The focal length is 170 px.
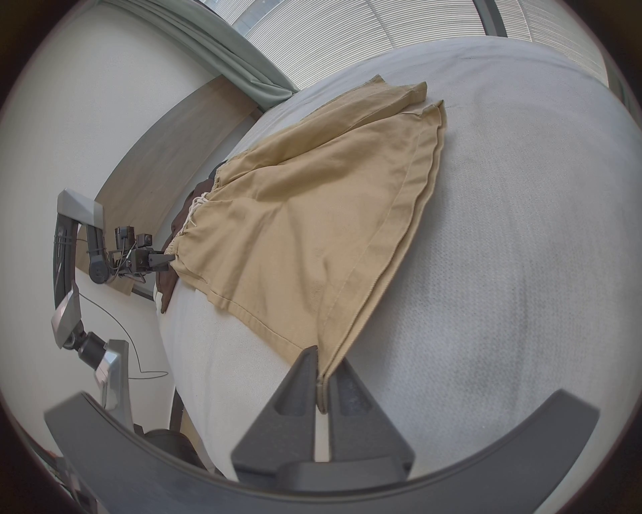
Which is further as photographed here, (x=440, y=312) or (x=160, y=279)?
(x=160, y=279)

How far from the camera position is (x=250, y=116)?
3.256 feet

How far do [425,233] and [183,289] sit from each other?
1.440 ft

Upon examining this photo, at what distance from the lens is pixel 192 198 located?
49.4 centimetres

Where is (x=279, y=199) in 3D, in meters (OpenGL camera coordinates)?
(-0.049, 0.071, -0.205)

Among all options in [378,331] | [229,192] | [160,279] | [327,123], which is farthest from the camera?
[160,279]

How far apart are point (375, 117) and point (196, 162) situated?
3.519ft

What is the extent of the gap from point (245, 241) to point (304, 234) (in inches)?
3.42

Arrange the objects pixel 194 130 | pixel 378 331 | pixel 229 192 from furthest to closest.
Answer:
pixel 194 130 > pixel 229 192 > pixel 378 331

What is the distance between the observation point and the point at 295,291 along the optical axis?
0.13 metres

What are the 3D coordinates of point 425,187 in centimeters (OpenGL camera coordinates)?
(6.8, 4.5, -9.7)

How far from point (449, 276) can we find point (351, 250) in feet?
0.21

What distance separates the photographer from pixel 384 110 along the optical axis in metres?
0.15

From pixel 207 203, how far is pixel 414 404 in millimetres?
377

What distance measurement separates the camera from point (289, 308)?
5.12 inches

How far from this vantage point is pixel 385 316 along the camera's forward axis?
89 millimetres

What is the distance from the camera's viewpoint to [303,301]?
126 millimetres

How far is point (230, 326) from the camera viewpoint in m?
0.16

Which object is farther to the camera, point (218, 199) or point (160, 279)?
point (160, 279)

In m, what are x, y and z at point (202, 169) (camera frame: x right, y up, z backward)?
(-0.682, 0.515, -0.823)

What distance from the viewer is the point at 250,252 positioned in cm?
18.9

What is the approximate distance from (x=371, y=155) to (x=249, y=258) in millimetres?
165
